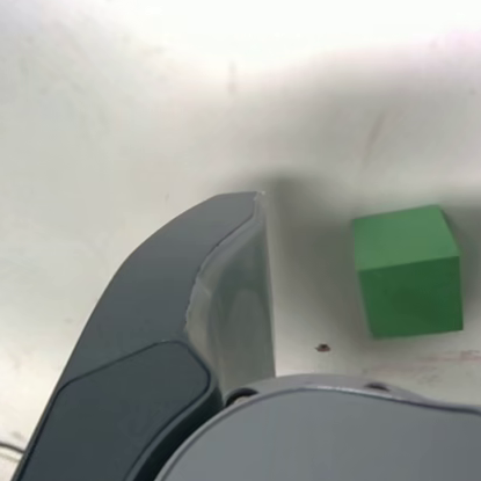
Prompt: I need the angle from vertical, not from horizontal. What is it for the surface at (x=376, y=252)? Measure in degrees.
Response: roughly 3°

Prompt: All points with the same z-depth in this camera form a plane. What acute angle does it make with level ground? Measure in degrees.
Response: roughly 35°

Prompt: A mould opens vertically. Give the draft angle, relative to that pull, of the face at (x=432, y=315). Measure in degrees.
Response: roughly 88°

